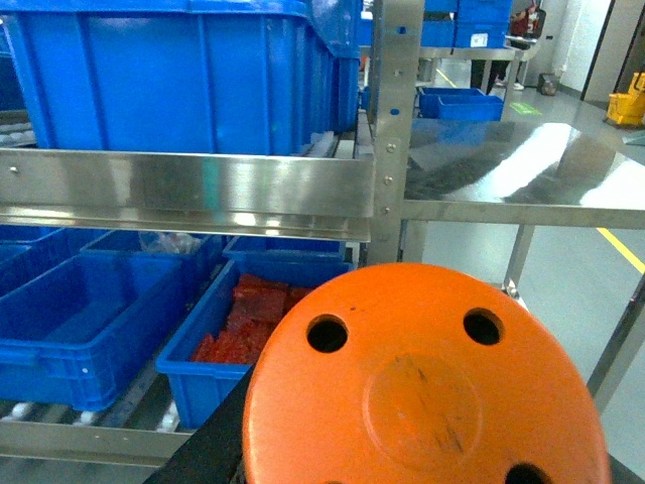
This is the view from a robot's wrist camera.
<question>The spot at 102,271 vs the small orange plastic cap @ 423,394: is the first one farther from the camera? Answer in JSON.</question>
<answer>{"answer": true}</answer>
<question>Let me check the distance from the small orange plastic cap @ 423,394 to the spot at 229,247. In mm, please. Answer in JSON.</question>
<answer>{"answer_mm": 1181}</answer>
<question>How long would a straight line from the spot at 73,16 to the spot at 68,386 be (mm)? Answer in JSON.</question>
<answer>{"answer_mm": 697}</answer>
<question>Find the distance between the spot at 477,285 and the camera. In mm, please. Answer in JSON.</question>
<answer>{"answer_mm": 87}</answer>
